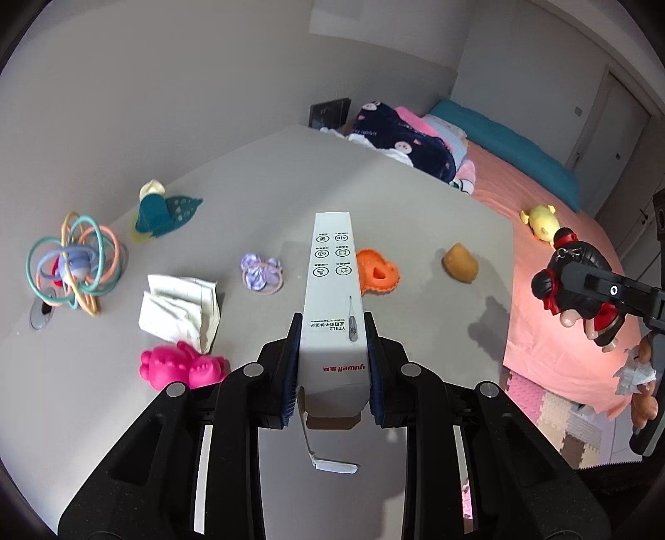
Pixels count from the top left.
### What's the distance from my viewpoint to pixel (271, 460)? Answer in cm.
14 cm

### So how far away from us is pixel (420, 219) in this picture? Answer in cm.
34 cm

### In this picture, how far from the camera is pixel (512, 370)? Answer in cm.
94 cm

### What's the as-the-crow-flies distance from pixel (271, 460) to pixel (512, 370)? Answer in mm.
1260 mm

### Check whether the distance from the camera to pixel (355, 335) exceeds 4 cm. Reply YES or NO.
YES

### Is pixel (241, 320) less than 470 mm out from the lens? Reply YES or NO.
YES

